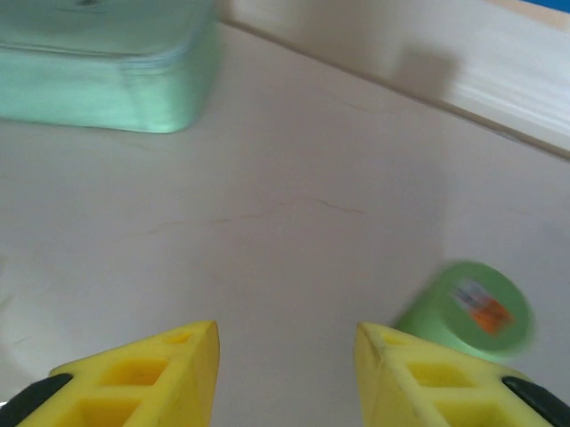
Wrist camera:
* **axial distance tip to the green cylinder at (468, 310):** 5.9 cm
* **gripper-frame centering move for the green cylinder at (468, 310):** 8.6 cm right / 4.3 cm down
